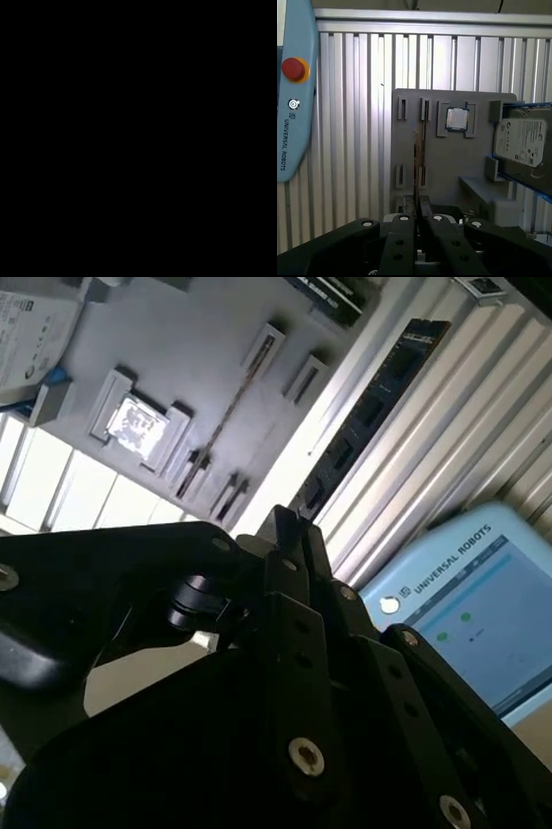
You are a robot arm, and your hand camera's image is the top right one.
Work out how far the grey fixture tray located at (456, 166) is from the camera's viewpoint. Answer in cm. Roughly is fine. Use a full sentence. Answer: The z-distance from the camera to the grey fixture tray located at (456, 166) is 39 centimetres.
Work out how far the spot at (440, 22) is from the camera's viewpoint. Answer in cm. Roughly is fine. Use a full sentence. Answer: The z-distance from the camera to the spot at (440, 22) is 37 centimetres.
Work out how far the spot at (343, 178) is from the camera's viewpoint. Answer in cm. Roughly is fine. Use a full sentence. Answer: The z-distance from the camera to the spot at (343, 178) is 38 centimetres.
